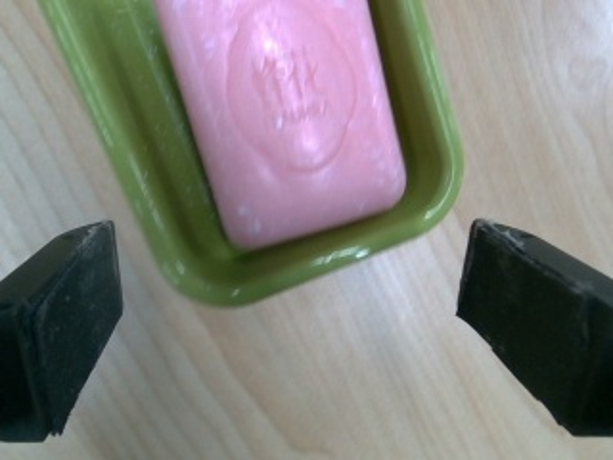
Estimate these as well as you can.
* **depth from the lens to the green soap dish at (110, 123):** 4 inches
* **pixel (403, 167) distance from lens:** 5 inches
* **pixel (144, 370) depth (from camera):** 6 inches
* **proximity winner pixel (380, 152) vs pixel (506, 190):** Pixel (380, 152)
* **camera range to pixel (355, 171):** 4 inches
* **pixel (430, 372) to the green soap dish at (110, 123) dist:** 6 inches
